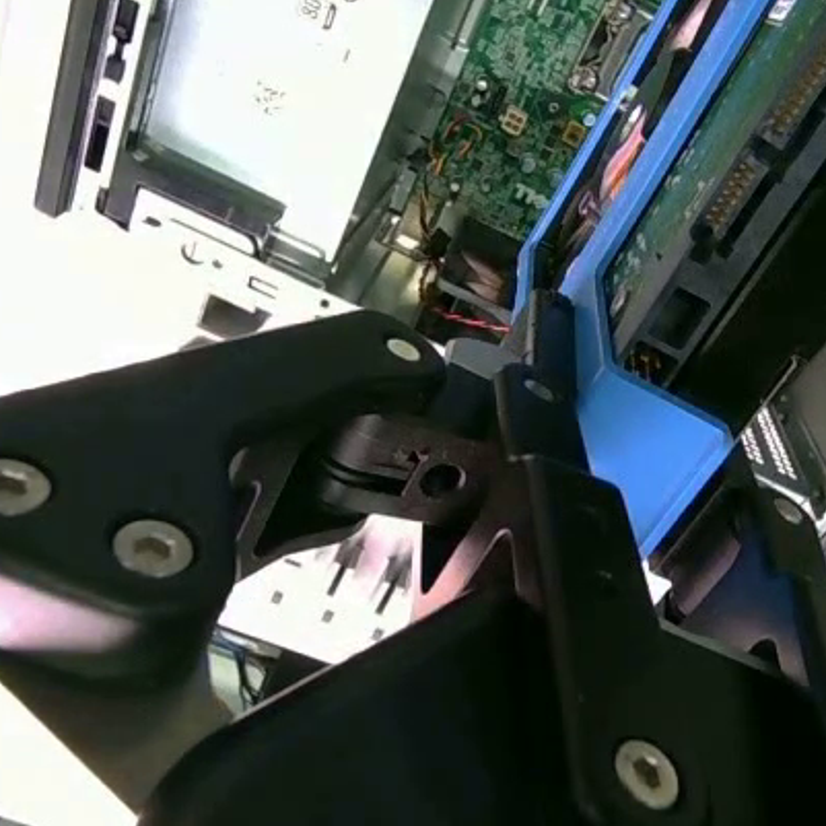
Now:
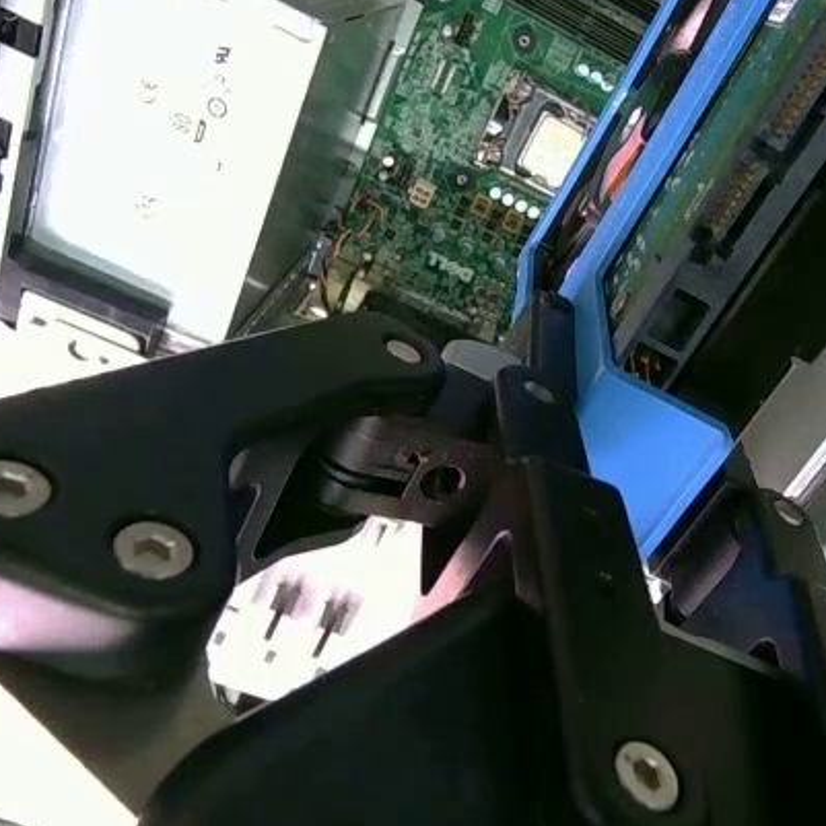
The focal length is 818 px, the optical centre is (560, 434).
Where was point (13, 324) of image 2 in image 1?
[125, 224]
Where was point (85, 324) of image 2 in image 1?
[200, 225]
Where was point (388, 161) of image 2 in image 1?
[481, 85]
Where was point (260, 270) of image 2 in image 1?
[372, 178]
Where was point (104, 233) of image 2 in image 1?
[221, 129]
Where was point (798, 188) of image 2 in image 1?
moved
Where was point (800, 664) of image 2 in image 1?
on the gripper
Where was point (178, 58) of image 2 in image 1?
out of view
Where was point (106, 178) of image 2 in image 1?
[228, 68]
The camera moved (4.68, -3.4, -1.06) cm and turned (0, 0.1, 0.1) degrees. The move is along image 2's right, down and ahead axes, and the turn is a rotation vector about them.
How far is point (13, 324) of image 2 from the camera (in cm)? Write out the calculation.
Match in image 1: (125, 224)
Lens distortion: small
With the camera's turn undone = (125, 224) rotated by (0, -0.1, -0.1) degrees = (123, 225)
Shift in x = 123 - 13 = 110 px
Pixels from centre = 123 - 560 = -437 px
Depth = (focal length · move right - pixels from centre · move ahead) / shift = (818 · 4.68 - (-437) · (-1.06)) / 110 = (3828.24 - 463.22) / 110 = 3365.02 / 110 = 30.6 cm
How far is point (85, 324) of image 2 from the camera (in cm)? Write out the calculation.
Match in image 1: (200, 225)
Lens distortion: small
With the camera's turn undone = (200, 225) rotated by (0, -0.1, -0.1) degrees = (198, 225)
Shift in x = 198 - 85 = 113 px
Pixels from centre = 198 - 560 = -362 px
Depth = (focal length · move right - pixels from centre · move ahead) / shift = (818 · 4.68 - (-362) · (-1.06)) / 113 = (3828.24 - 383.72) / 113 = 3444.52 / 113 = 30.5 cm
